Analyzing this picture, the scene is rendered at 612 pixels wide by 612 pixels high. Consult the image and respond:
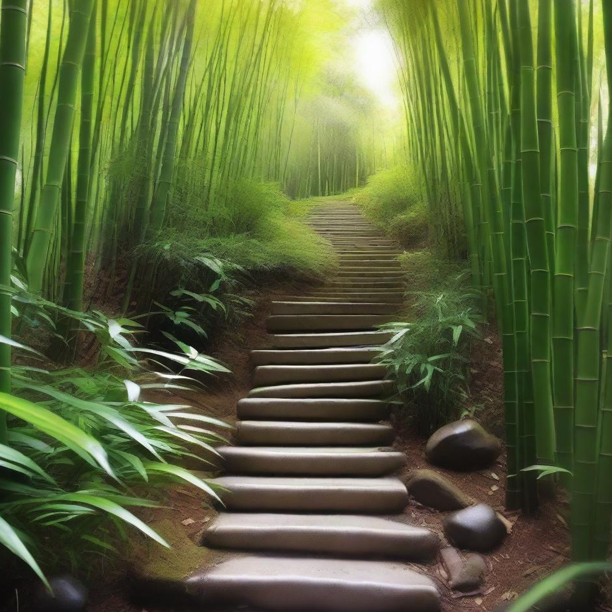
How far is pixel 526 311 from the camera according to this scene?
1724mm

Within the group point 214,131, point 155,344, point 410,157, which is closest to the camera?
point 155,344

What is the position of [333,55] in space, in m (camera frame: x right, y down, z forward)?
(0.36, -3.28, 6.78)

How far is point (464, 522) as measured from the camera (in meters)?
1.78

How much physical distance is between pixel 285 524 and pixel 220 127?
123 inches

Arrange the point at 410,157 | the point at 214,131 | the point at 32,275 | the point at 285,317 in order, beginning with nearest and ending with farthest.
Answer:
the point at 32,275 < the point at 285,317 < the point at 214,131 < the point at 410,157

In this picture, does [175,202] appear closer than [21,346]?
No

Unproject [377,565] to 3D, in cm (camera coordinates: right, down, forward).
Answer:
(24, 86, 170)

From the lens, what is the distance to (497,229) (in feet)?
6.98

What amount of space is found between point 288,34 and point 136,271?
3027mm

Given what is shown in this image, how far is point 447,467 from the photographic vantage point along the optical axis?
2143mm

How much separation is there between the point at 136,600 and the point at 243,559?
361mm

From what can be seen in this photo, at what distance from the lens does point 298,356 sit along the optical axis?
3.11 metres

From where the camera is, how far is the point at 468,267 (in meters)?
3.16

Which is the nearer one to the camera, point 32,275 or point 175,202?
point 32,275

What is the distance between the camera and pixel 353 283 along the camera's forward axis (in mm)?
4014

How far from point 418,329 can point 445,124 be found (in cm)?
147

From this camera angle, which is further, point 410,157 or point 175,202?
point 410,157

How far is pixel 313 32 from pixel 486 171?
369 centimetres

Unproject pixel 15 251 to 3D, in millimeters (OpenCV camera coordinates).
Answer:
(-953, -178, 1678)

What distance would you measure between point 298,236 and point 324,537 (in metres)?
2.86

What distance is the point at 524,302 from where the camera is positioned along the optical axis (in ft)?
5.60

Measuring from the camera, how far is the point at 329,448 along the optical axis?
7.93 feet
